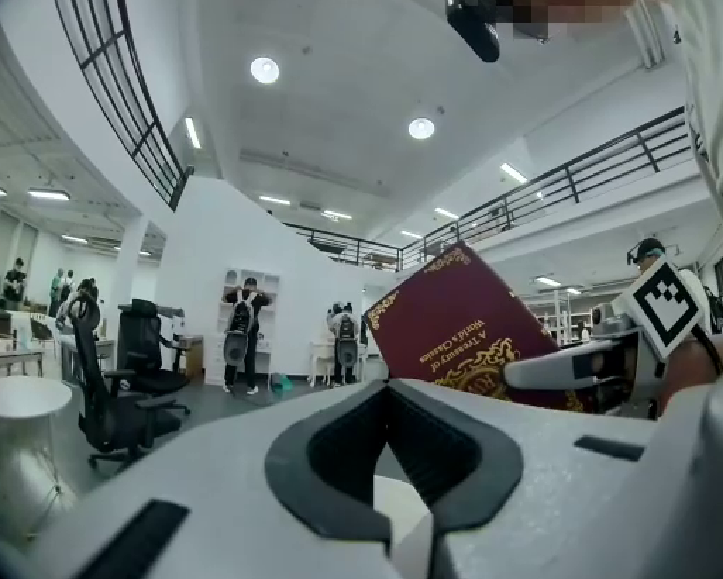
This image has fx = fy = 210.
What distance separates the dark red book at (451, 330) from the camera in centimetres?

23 cm

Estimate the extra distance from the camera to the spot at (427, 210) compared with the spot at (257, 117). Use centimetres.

308 cm

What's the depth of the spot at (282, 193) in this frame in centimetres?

762 cm

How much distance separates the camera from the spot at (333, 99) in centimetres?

387 cm

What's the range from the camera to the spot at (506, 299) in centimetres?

21 cm

